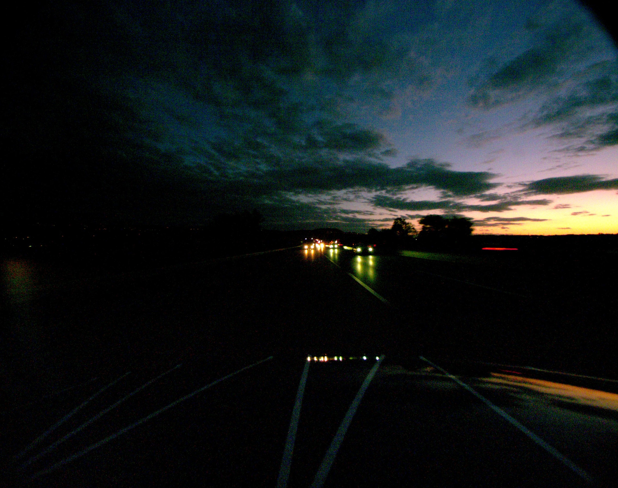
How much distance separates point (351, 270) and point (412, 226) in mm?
68598

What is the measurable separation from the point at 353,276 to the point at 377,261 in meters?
8.58

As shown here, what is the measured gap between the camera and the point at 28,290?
16.7 ft

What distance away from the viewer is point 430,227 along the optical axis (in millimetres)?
57741

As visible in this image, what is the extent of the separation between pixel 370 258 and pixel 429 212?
1831 inches

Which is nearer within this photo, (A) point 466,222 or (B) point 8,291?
(B) point 8,291

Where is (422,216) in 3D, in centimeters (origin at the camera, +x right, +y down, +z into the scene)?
(3091, -814, 5958)

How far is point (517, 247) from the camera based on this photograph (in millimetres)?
19890

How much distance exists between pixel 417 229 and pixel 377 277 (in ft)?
234

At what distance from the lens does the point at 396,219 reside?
79.3 metres

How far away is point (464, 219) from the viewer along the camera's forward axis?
46.8m

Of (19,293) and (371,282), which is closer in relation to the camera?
(19,293)

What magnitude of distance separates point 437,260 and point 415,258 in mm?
3394

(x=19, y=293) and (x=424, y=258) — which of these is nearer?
(x=19, y=293)

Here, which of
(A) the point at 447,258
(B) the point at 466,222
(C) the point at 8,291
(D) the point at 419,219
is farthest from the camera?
(D) the point at 419,219

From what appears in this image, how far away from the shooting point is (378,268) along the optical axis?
44.6 ft

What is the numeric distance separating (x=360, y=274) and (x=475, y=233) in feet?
159

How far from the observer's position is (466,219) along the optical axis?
1830 inches

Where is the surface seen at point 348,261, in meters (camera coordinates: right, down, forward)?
(3.35, 1.34, 19.06)

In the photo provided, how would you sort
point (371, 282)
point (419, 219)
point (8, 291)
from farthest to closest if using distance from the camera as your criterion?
1. point (419, 219)
2. point (371, 282)
3. point (8, 291)

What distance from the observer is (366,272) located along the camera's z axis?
38.9 feet

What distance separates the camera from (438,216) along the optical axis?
56681mm

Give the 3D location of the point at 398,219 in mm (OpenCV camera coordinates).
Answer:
(31488, -9793, 77576)
